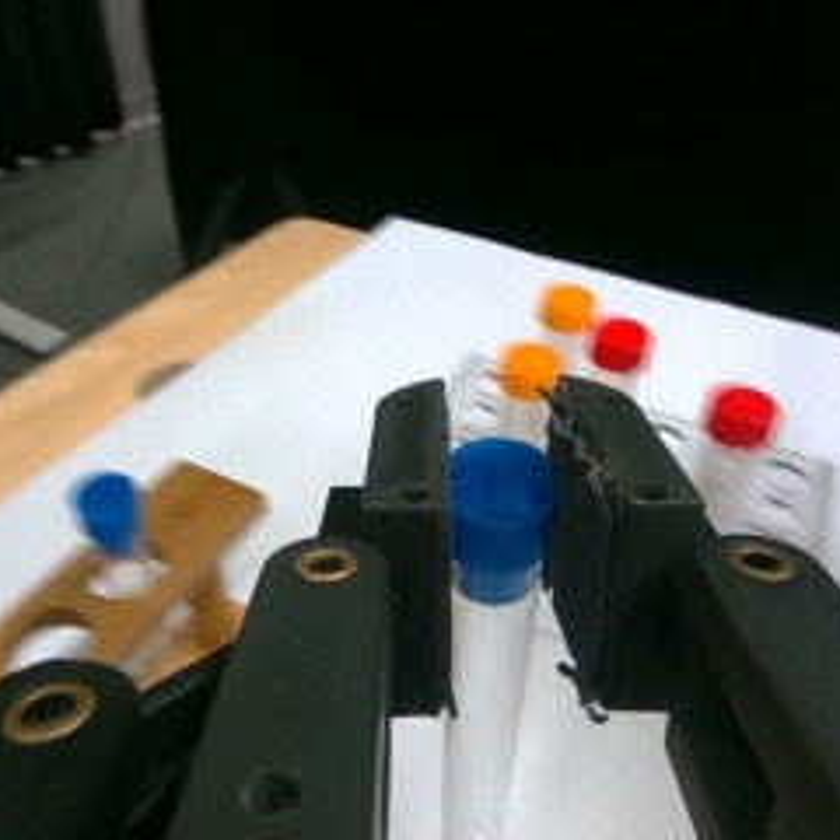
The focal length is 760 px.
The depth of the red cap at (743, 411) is 22.8 centimetres.
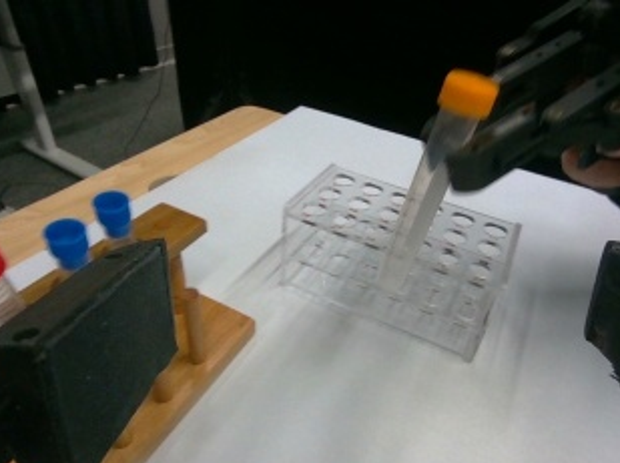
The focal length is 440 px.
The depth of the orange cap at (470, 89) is 16.5 centimetres.
